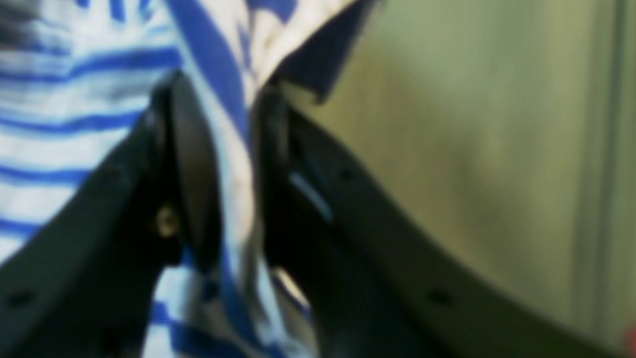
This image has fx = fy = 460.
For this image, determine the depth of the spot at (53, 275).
5.7 cm
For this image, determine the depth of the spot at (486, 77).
17.6 cm
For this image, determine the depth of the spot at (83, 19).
13.8 cm
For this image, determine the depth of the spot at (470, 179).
17.5 cm
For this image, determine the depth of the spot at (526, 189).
17.7 cm
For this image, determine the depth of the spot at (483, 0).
17.6 cm
